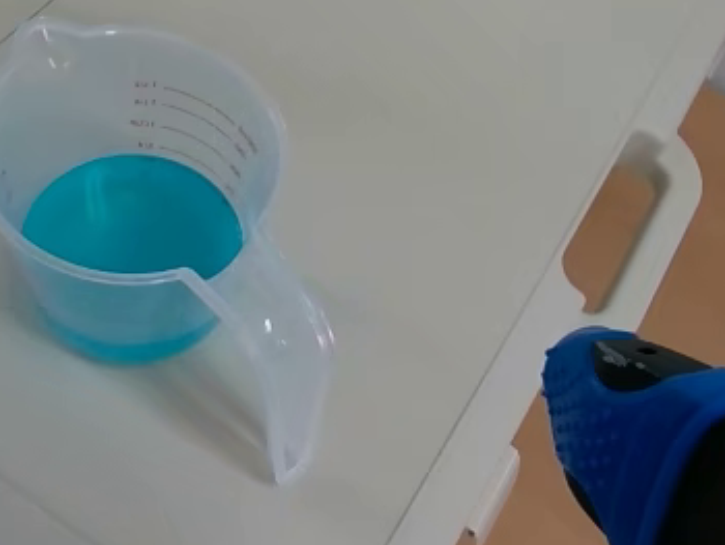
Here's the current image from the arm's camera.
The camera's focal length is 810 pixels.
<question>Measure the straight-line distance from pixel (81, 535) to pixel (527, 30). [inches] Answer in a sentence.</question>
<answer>distance from pixel (81, 535) to pixel (527, 30) is roughly 12.5 inches</answer>
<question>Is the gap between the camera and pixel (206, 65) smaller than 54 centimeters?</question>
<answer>yes</answer>
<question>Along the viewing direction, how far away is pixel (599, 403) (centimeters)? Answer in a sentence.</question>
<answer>The distance from the camera to pixel (599, 403) is 10.1 centimeters.</answer>
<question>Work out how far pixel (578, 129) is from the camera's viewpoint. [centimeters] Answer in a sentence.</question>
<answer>The camera sees pixel (578, 129) at a depth of 39.9 centimeters.</answer>
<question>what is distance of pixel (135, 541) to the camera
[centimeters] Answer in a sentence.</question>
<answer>Relative to the camera, pixel (135, 541) sits at a depth of 26.4 centimeters.</answer>
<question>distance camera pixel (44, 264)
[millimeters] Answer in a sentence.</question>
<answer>The z-distance from the camera to pixel (44, 264) is 225 millimeters.</answer>
